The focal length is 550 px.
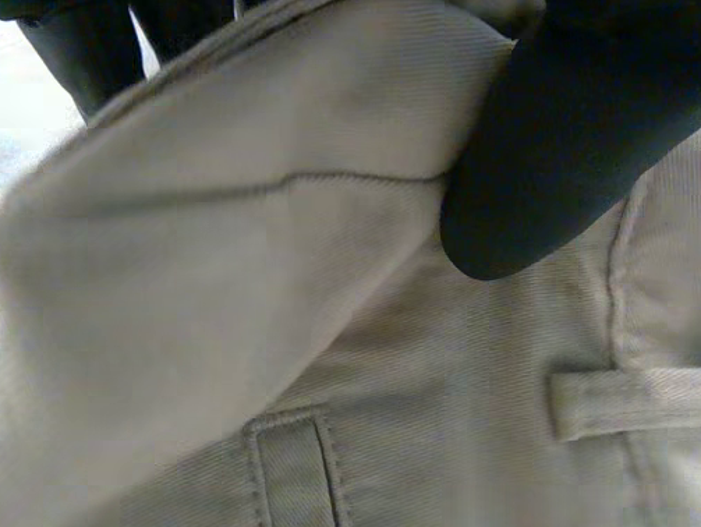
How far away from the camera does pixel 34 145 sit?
58.0cm

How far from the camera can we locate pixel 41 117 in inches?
23.13

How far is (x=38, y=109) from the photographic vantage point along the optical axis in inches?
23.15

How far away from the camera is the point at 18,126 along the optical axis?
1.902 ft

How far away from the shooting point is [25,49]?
23.41 inches

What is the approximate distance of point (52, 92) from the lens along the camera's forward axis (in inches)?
23.38

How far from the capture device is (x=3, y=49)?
588mm

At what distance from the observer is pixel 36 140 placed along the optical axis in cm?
58.2
